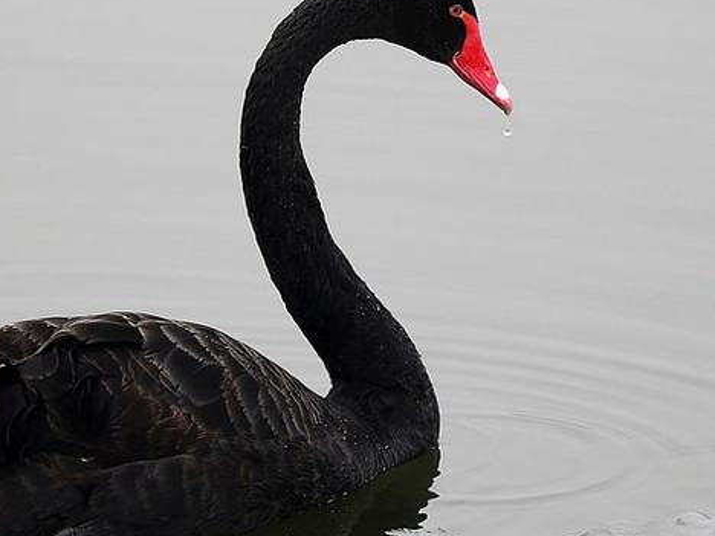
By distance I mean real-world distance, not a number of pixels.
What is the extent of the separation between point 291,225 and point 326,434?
3.33ft

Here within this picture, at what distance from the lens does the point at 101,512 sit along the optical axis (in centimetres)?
1042

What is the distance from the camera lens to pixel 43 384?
34.0 ft

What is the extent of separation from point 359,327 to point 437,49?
104 centimetres

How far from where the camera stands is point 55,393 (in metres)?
10.4

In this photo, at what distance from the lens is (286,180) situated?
12.5 m

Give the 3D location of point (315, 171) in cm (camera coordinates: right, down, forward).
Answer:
(-18, -40, 1748)

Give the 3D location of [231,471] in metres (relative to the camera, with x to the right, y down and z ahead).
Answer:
(-0.33, 0.53, 10.93)

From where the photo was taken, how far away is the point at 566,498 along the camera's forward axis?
1195 centimetres

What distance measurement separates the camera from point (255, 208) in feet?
41.3

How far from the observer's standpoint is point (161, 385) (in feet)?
35.5

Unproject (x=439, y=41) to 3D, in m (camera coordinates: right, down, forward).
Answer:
(0.26, -0.71, 13.10)

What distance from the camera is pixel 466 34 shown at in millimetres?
13123

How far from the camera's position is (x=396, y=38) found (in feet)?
43.1
